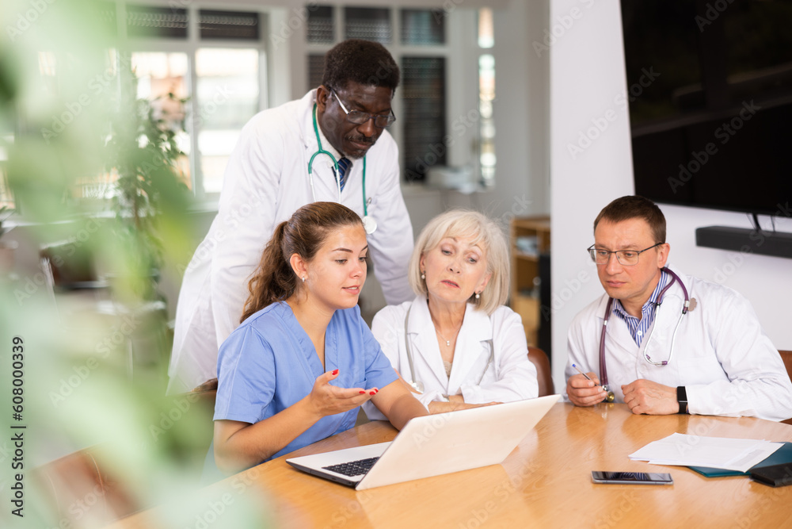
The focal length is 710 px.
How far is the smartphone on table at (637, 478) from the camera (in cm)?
144.9
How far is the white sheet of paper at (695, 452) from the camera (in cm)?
158.6
